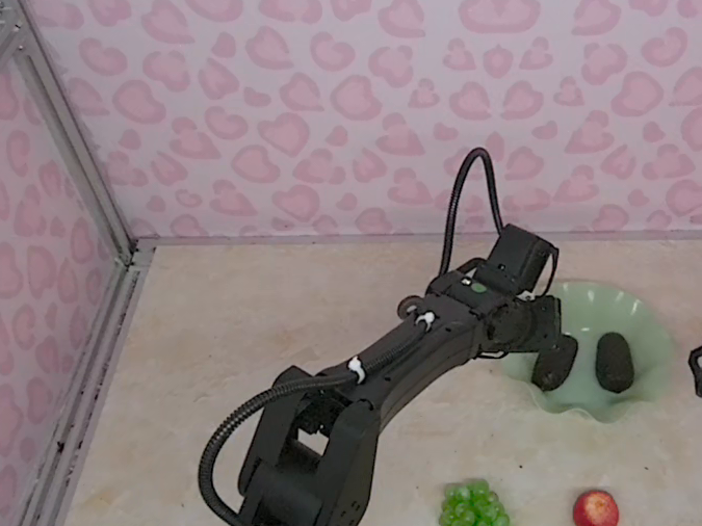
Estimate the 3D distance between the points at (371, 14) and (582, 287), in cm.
45.7
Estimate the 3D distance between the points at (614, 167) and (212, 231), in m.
0.65
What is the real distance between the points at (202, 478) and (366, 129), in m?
0.69
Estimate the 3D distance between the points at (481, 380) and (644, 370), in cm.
21.9
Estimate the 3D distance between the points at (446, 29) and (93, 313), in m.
0.69
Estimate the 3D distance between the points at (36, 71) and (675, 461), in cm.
95.8
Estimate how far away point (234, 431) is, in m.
0.53
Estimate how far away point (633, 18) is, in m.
0.99
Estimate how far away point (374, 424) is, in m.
0.59
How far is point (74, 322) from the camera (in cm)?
114.9
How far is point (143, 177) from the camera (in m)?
1.18
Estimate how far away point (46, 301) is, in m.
1.07
